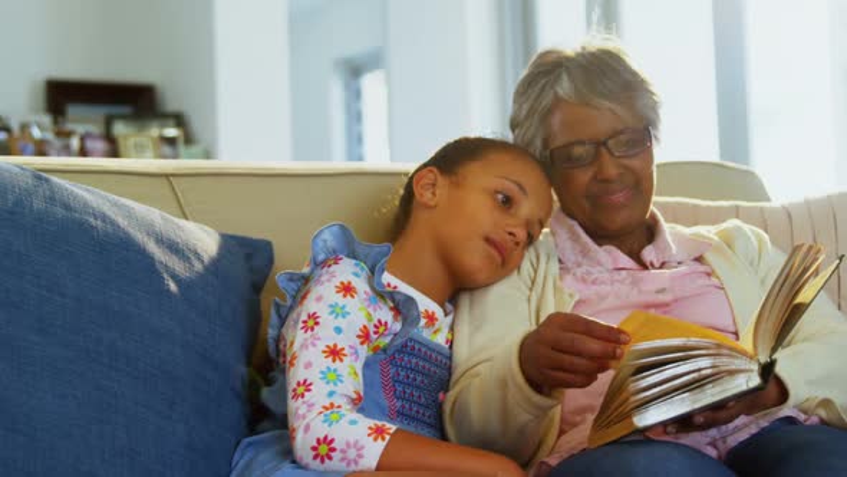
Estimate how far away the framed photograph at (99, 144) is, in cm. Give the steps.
Edges: (80, 147), (114, 147)
True span ≈ 19.7 cm
Apparent span = 114 − 80 = 34 px
Focal length ≈ 900 px
Depth = focal length × true span / apparent span = 900 × 19.7 / 34 = 521.5 cm
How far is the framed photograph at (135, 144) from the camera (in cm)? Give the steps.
Edges: (116, 145), (160, 145)
True span ≈ 25.9 cm
Apparent span = 160 − 116 = 44 px
Depth = focal length × true span / apparent span = 900 × 25.9 / 44 = 529.8 cm
